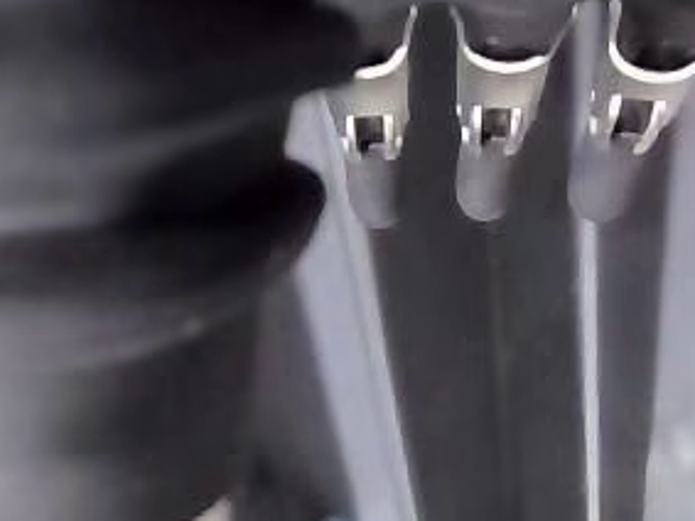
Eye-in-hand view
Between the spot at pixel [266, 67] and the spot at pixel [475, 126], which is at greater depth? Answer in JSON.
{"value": "spot at pixel [475, 126]"}
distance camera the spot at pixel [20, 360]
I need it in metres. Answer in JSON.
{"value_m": 0.067}
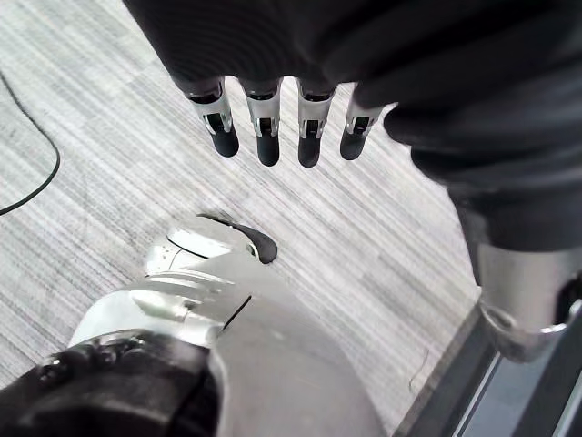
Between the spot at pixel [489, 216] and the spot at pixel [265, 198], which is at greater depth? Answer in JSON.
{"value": "spot at pixel [265, 198]"}
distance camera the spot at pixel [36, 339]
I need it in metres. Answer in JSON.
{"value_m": 0.500}
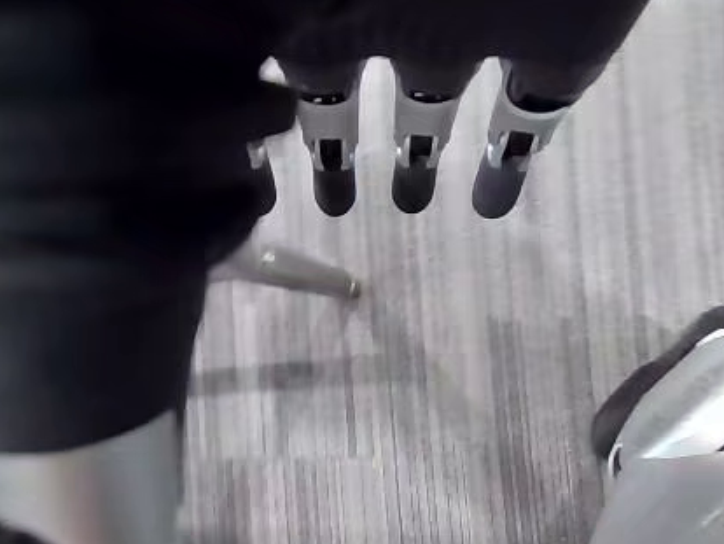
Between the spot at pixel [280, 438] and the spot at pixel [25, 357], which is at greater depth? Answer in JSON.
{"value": "spot at pixel [280, 438]"}
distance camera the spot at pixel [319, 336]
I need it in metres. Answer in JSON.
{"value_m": 0.590}
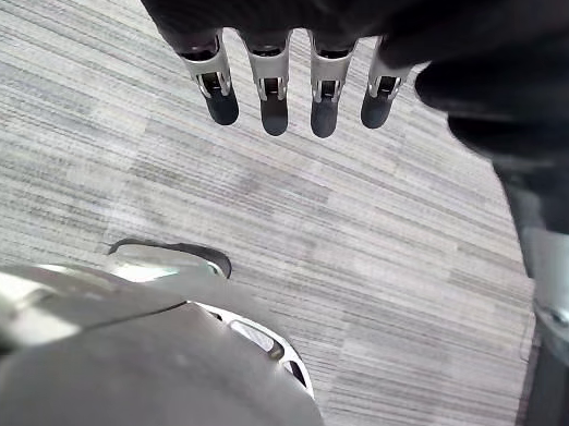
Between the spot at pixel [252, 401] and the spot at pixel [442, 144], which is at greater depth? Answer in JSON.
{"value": "spot at pixel [442, 144]"}
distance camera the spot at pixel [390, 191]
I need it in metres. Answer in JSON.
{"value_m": 0.635}
